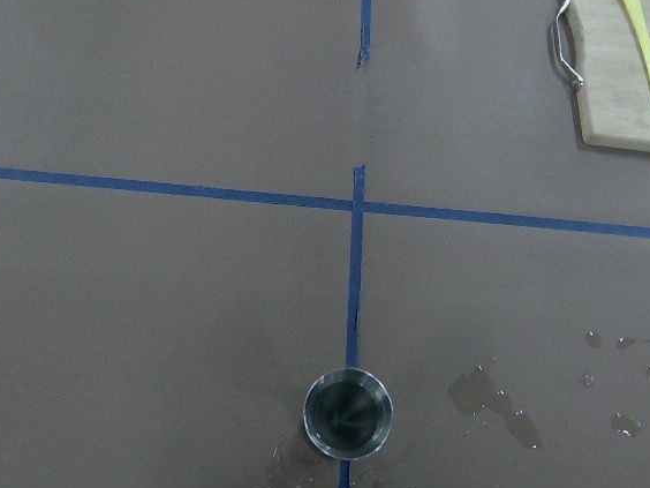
Estimate the distance from the camera to the point at (x=319, y=291).
42.9 centimetres
At what distance from the camera does the point at (x=350, y=309) appear?
42.5 centimetres
Is the point at (x=548, y=100) or the point at (x=53, y=354) the nearer one?
The point at (x=53, y=354)
Figure out whether the point at (x=305, y=188) or the point at (x=624, y=16) is nearer the camera.
The point at (x=305, y=188)
